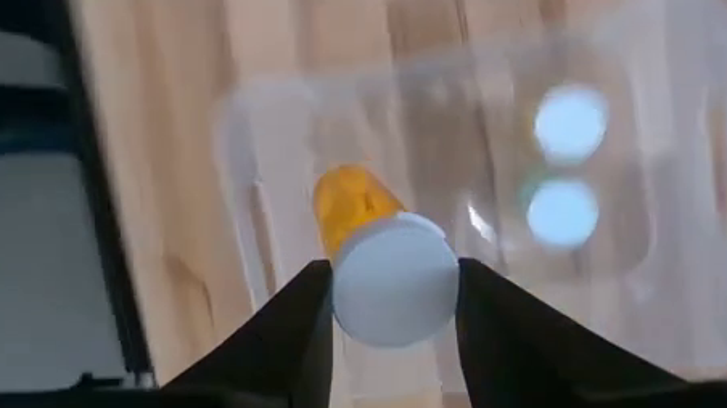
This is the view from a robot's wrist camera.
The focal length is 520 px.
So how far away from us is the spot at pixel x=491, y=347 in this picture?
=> 81 millimetres.
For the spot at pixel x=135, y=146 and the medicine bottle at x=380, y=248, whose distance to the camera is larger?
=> The spot at pixel x=135, y=146.
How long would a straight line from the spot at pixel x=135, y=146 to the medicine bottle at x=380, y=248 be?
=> 259 millimetres.
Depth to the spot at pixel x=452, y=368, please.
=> 305 millimetres.
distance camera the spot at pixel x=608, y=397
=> 55 millimetres.
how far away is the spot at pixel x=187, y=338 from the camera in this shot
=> 331 millimetres.
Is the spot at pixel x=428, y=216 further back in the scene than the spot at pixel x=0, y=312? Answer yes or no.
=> No.
